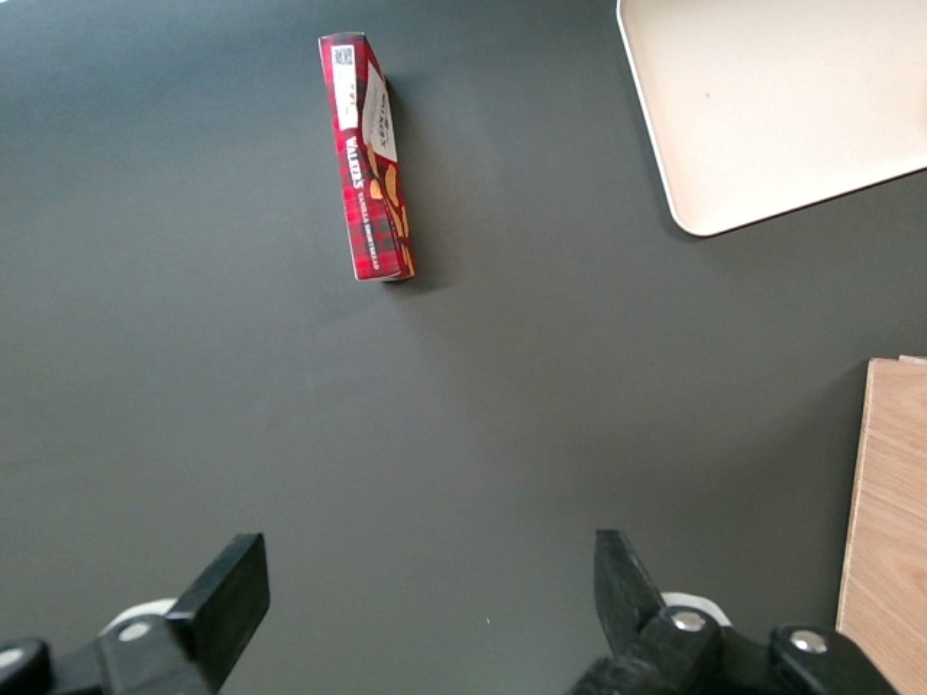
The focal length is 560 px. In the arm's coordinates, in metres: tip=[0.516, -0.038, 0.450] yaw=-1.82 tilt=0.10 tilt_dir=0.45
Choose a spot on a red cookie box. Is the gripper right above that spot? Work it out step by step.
Red cookie box: at (358, 100)
Where the gripper would land: (481, 367)
Offset right in the picture ≈ -0.101 m
Offset up in the picture ≈ 0.246 m
Picture right, in the arm's axes = (cos(yaw), sin(yaw)) = (cos(-1.82), sin(-1.82)) = (-0.247, -0.969)
Picture up, in the arm's axes = (-sin(yaw), cos(yaw)) = (0.969, -0.247)
Move = offset right · picture right + offset up · picture up = -0.101 · (-0.247, -0.969) + 0.246 · (0.969, -0.247) = (0.263, 0.037) m
Goal = tip + move = (0.516, -0.038) + (0.263, 0.037) = (0.779, -0.001) m
Distance to move = √(0.263² + 0.037²) = 0.266 m
Lined up (within 0.02 m)? 0.266 ≥ 0.02, so no
